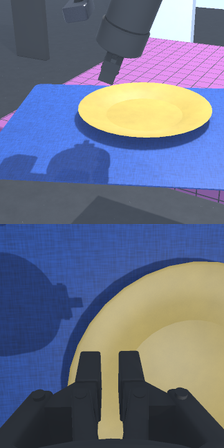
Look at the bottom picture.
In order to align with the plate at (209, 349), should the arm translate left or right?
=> right
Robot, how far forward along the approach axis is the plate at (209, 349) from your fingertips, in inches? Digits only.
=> 4
